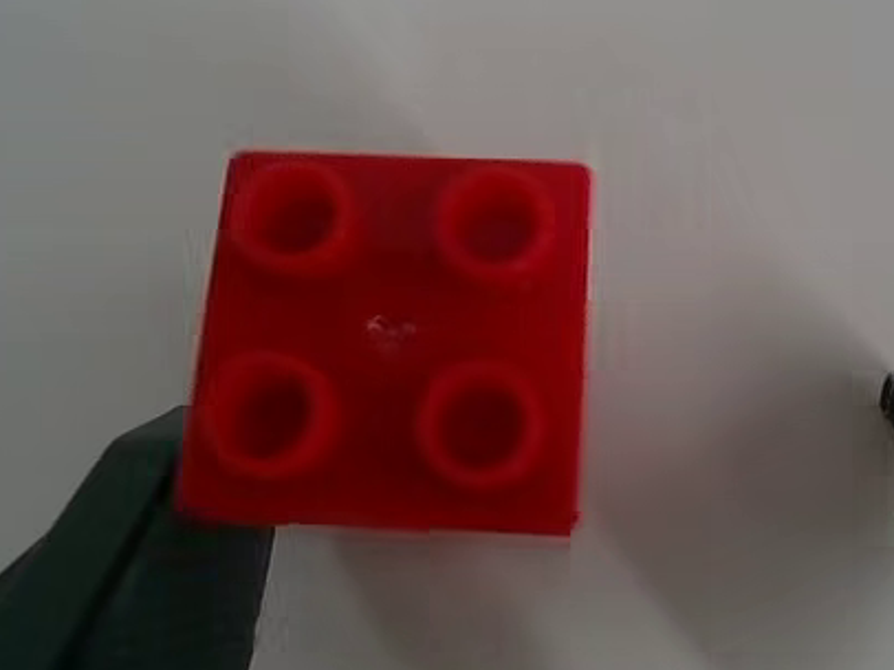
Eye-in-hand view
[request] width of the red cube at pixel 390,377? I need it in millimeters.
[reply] 30
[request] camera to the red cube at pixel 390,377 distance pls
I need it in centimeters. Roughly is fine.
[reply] 7
